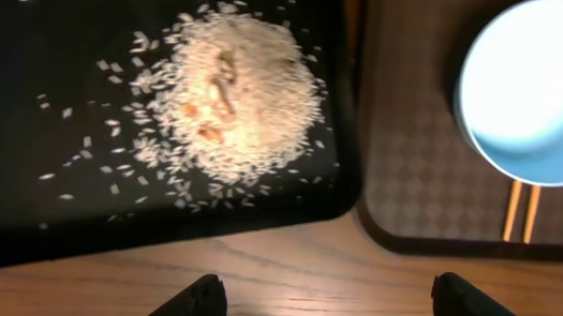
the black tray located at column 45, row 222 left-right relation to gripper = left
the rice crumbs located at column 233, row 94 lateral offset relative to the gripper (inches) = left 2.6
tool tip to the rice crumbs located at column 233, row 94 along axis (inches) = 6.9
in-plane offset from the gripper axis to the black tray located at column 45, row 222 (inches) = left 7.7, down 2.7
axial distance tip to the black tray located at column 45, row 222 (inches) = 5.1
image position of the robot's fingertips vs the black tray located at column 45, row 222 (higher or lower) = lower
